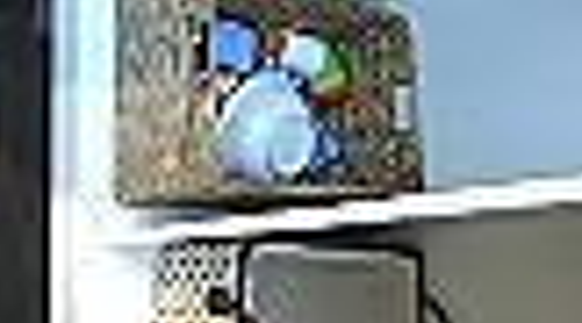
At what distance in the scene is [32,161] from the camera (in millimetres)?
863

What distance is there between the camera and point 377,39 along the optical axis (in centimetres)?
97.7

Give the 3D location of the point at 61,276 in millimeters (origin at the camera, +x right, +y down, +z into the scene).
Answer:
(-294, 146, 836)

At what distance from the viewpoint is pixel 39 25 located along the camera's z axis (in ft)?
2.912

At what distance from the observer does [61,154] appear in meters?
0.844

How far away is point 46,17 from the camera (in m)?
0.896

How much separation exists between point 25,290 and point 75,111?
0.239 meters

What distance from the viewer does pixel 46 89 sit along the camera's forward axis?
0.887 m

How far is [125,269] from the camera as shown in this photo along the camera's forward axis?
0.862m

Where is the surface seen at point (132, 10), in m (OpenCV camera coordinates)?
(-0.209, -0.202, 0.831)

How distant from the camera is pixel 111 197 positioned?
0.845 metres

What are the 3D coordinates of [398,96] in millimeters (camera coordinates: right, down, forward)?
(179, -107, 1022)

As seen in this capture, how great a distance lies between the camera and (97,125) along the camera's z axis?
0.848m
